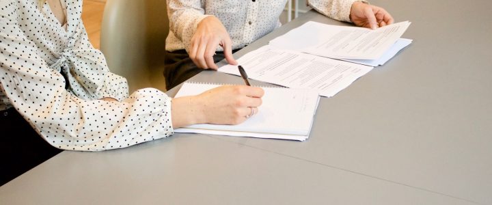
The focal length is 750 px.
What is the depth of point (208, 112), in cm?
111.1
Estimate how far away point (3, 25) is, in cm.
109.4
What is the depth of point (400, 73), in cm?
126.9
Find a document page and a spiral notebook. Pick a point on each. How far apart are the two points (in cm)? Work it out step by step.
Document page: pixel (298, 70), depth ≈ 129.3 cm
Spiral notebook: pixel (268, 116), depth ≈ 112.8 cm
Gap in the image plane ≈ 9.6 cm
Depth gap = 129.3 − 112.8 = 16.5 cm
Distance = √(gap in the image plane² + depth gap²) = √(9.6² + 16.5²) = 19.1 cm
